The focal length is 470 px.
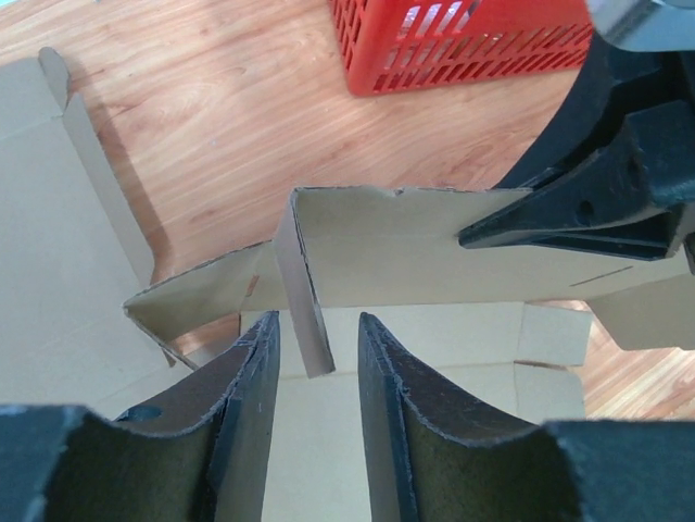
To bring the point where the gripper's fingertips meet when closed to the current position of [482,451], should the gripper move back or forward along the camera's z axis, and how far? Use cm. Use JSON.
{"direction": "back", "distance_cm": 10.7}

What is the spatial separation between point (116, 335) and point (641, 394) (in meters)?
0.50

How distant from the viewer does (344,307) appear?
0.41 m

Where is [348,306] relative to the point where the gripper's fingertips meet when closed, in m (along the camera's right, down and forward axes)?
(0.009, 0.020, 0.260)

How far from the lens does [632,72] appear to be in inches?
4.83

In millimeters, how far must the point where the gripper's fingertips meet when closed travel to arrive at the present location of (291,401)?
280

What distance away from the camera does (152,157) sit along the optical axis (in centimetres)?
41.7

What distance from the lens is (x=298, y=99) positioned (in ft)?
1.48

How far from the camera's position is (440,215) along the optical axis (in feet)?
0.64

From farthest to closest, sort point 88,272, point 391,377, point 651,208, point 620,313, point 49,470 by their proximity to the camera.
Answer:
point 620,313 → point 88,272 → point 651,208 → point 391,377 → point 49,470

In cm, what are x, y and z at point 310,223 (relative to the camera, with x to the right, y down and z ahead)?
(-1.5, -1.5, 18.7)

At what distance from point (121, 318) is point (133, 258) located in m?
0.05

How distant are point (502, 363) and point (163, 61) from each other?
426 mm

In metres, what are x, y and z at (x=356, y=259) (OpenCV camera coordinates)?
(0.005, -0.001, 0.253)

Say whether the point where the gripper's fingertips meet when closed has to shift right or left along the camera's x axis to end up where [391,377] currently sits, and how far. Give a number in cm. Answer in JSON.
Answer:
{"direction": "right", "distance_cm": 1.8}

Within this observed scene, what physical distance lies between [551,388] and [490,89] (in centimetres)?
30.5

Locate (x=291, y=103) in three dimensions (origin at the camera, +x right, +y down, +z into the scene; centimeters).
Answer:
(-5.4, -15.1, 45.0)

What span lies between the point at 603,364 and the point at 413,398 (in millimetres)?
462

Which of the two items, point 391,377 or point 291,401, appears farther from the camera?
point 291,401

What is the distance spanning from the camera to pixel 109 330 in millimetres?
386

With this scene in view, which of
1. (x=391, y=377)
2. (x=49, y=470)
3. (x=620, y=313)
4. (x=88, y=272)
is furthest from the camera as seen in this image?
(x=620, y=313)

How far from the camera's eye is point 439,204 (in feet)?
0.60

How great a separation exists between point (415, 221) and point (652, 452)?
16.8 cm

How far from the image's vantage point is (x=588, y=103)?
0.456 feet

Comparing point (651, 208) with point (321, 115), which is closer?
point (651, 208)

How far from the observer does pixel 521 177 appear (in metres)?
0.18

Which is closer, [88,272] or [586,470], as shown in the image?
[586,470]
